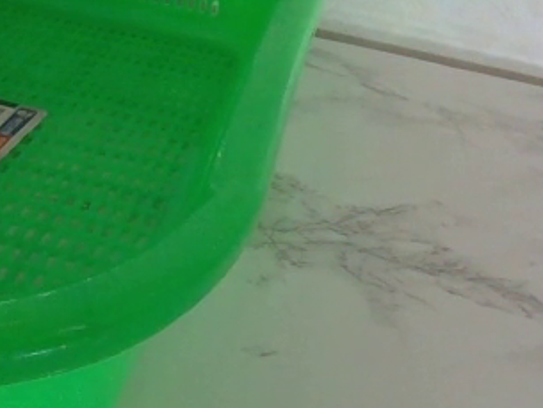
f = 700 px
In the depth comparison of the point at (262, 75) and the point at (431, 152), the closer one is the point at (262, 75).
Between the point at (84, 383) and the point at (66, 275), the more distant from the lens is the point at (66, 275).
The depth of the point at (178, 294) is 13.1 cm.
The camera's distance to the point at (0, 77) comes out to 35.5 cm.
From the lens, the point at (20, 407) is about 15.5 cm away.
A string stretched from the point at (262, 75) to the point at (20, 407) would measure 10.8 cm.
Going straight from the point at (178, 294) to the point at (0, 77) covers 26.5 cm.
The vector from the point at (84, 383) to the point at (431, 152) has a length of 25.2 cm.
